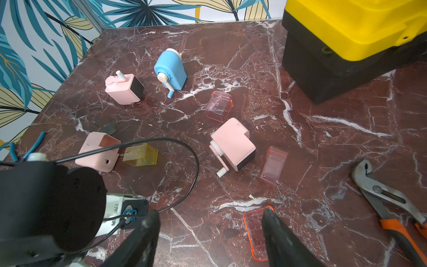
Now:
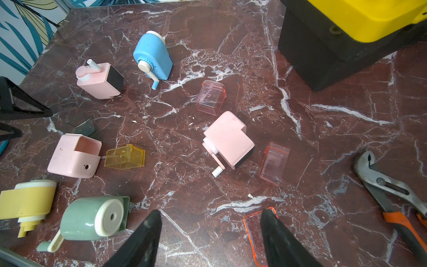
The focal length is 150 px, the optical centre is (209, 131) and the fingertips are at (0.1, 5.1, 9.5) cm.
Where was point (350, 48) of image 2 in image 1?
[340, 66]
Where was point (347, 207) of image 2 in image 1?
[344, 212]
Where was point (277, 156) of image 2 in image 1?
[277, 160]
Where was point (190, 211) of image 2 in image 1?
[195, 207]
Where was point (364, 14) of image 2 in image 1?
[349, 38]
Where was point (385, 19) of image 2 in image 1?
[367, 42]
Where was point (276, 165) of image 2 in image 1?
[276, 168]
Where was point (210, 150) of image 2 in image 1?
[216, 153]
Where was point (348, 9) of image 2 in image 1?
[336, 34]
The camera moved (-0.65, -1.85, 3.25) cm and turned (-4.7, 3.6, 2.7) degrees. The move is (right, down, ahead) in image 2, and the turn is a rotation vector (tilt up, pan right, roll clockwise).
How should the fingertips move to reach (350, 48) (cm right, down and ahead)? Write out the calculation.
In image 1: (340, 66)
Lens distortion: small
Corrected for the turn = (340, 66) rotated by (4.7, -3.6, -2.7) degrees = (326, 49)
Parallax in x = 326 - 350 = -24 px
Pixels from centre = 326 - 209 = 117 px
Depth = (focal length · move right - pixels from centre · move ahead) / parallax = (150 · (-0.65) - 117 · 3.25) / (-24) = (-97.5 - 380.25) / (-24) = -477.75 / (-24) = 19.9 cm
Right of the camera ≈ 18.8 cm
Down from the camera ≈ -10.2 cm
Offset = (right, down, depth) - fingertips = (18.8, -10.2, 19.9) - (0.1, 5.1, 9.5) = (18.7, -15.3, 10.4) cm
Between the fingers? no
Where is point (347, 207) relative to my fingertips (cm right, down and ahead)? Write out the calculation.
In image 1: (344, 212)
Lens distortion: small
Corrected for the turn = (344, 212) rotated by (4.7, -3.6, -2.7) degrees = (326, 188)
Parallax in x = 326 - 347 = -21 px
Pixels from centre = 326 - 209 = 117 px
Depth = (focal length · move right - pixels from centre · move ahead) / parallax = (150 · (-0.65) - 117 · 3.25) / (-21) = (-97.5 - 380.25) / (-21) = -477.75 / (-21) = 22.8 cm
Right of the camera ≈ 20.9 cm
Down from the camera ≈ 10.7 cm
Offset = (right, down, depth) - fingertips = (20.9, 10.7, 22.8) - (0.1, 5.1, 9.5) = (20.8, 5.6, 13.3) cm
Between the fingers? no
